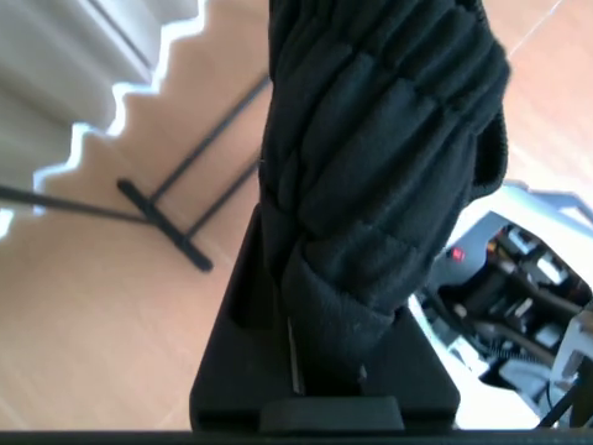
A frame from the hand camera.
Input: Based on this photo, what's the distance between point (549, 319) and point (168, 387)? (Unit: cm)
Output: That's roughly 103.9 cm.
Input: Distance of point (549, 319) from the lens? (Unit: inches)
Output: 35.8 in, roughly.
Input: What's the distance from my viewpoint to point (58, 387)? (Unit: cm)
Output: It's about 123.3 cm away.
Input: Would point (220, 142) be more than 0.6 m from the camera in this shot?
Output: Yes
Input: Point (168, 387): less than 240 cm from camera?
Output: Yes
